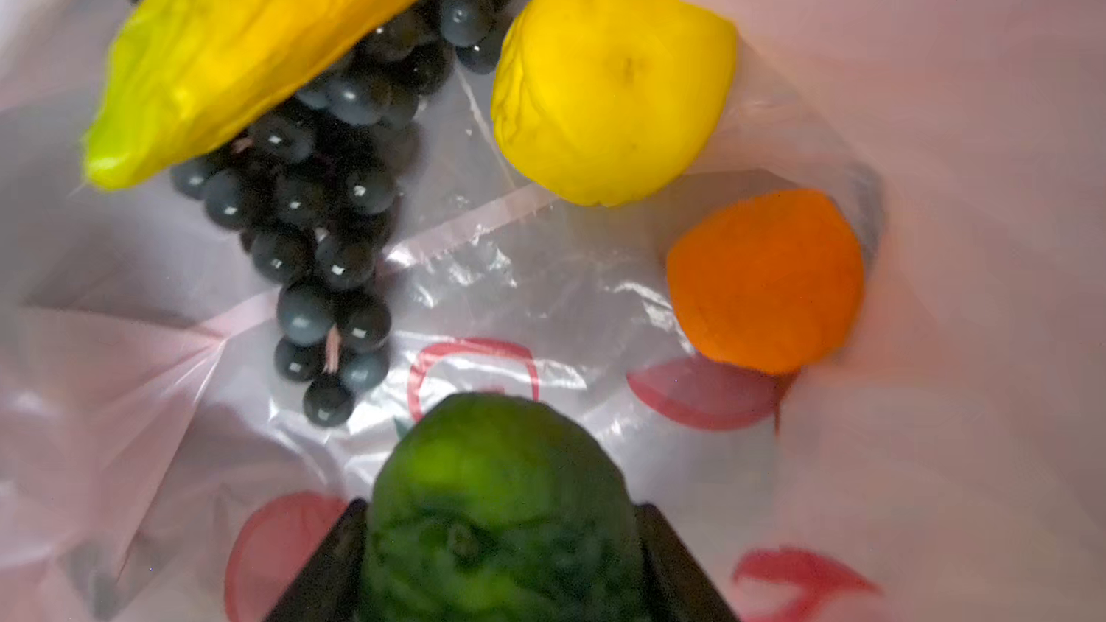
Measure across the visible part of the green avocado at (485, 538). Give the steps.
Actual size ≈ 4.1 cm
Opposite edges: (367, 538), (639, 538)
Apparent size = 639 - 367 = 272 px
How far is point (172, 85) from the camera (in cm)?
8.2
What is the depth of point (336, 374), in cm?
17.9
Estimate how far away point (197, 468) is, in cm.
19.3
